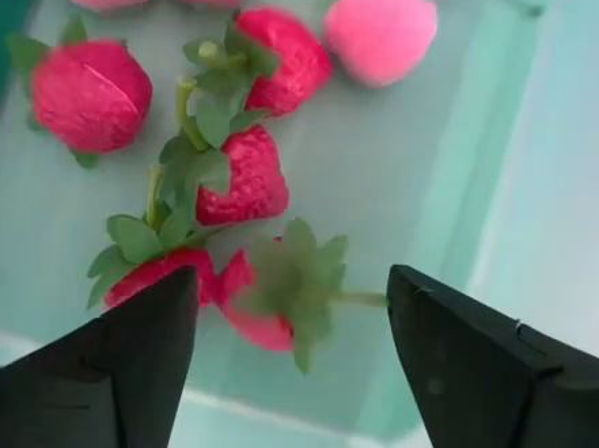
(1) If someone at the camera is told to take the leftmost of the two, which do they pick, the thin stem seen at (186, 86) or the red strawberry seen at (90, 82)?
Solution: the red strawberry
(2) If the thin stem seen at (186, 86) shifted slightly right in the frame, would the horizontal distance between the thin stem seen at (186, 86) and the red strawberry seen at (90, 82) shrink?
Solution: no
